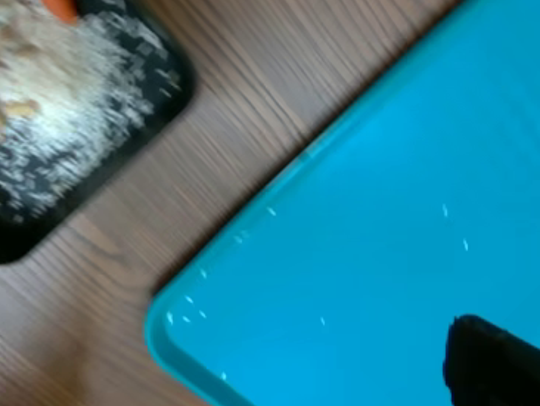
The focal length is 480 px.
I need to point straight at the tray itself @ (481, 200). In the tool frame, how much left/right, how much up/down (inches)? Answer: Right 7.9in and down 4.4in.
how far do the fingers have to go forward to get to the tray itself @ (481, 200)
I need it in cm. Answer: 24.4cm.
